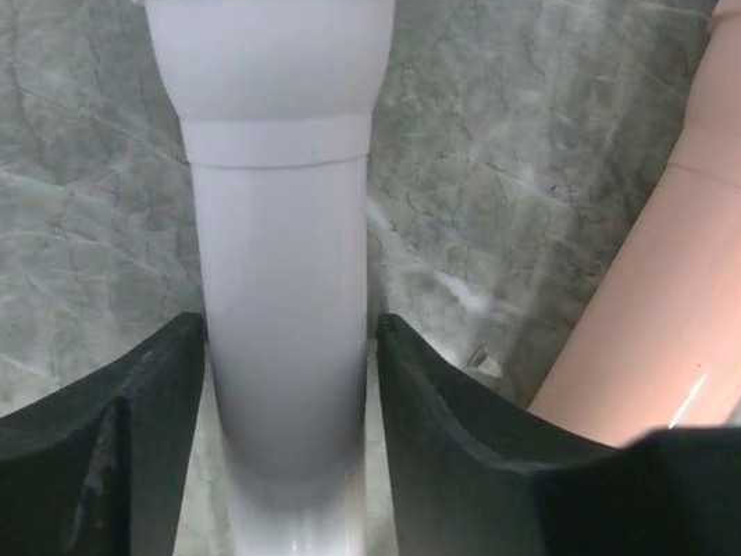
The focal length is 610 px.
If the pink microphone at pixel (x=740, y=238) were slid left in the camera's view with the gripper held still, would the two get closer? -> Yes.
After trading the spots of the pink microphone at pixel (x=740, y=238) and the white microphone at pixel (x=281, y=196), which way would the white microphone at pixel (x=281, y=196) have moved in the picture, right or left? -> Right.
